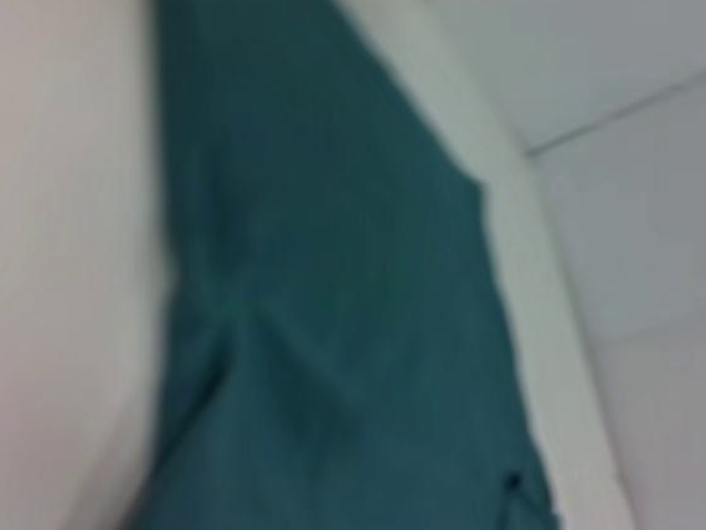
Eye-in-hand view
Q: Is the gap between the camera and the point at (x=156, y=292) smaller than 0.6 meters?
A: Yep
Q: Say whether the point at (x=14, y=433) sits closer to the lens than the point at (x=330, y=118) does.
A: Yep
Q: Do you think the point at (x=56, y=382) or the point at (x=689, y=482) is closer to the camera?
A: The closer one is the point at (x=56, y=382).
Q: How far does the point at (x=109, y=448) lie from the point of view of this shot? Measure in m.
A: Its depth is about 0.272 meters.
Q: How far are the point at (x=56, y=382) and the point at (x=14, y=433) from each other? Measure in m.
A: About 0.026 meters apart.
Q: Depth of the point at (x=144, y=425) from the viewer? Measure in m.
A: About 0.292 meters.
